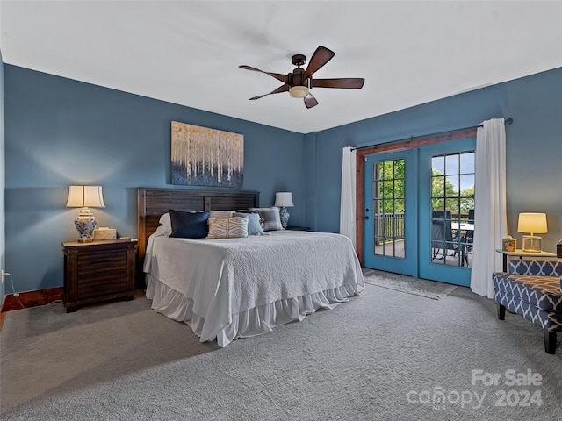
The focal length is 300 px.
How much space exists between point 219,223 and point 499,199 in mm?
3374

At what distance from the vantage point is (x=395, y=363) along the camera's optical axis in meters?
2.08

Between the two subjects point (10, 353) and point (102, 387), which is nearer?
point (102, 387)

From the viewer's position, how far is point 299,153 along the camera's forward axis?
20.1 feet

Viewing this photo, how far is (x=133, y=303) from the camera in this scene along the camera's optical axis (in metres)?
3.40

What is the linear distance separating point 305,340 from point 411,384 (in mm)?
869

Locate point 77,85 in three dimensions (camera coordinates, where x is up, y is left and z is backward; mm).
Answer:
(1507, 2448, -3557)

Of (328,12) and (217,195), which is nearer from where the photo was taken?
(328,12)

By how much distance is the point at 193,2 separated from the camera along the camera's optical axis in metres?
2.19

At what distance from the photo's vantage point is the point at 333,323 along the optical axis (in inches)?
111

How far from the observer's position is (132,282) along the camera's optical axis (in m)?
3.45

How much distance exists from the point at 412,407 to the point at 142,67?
3.79 m

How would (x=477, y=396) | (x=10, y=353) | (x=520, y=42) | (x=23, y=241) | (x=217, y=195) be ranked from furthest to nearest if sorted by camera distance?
(x=217, y=195) → (x=23, y=241) → (x=520, y=42) → (x=10, y=353) → (x=477, y=396)

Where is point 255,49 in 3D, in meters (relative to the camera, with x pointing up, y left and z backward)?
(1.54, 0.25, -2.83)

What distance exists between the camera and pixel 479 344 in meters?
2.37

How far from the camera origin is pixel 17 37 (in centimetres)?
266

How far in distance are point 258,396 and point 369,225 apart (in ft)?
13.2

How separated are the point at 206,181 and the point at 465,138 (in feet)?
12.2

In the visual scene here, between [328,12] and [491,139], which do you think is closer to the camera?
[328,12]

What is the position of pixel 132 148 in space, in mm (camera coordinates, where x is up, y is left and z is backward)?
(828, 1991, -3951)

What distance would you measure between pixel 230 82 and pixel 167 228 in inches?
78.4

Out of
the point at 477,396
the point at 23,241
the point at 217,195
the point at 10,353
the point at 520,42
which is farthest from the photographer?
the point at 217,195

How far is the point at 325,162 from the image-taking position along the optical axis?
19.1 ft
